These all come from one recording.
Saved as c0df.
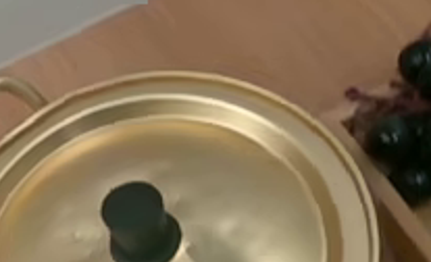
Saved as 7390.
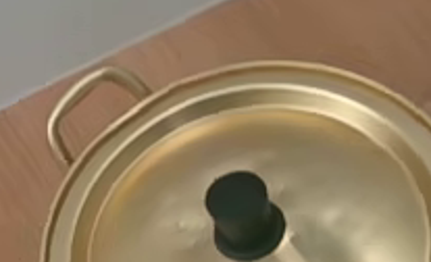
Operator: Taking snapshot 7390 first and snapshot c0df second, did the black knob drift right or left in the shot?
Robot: Left.
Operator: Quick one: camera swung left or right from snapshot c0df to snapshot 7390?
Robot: Left.
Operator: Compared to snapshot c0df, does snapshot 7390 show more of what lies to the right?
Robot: No.
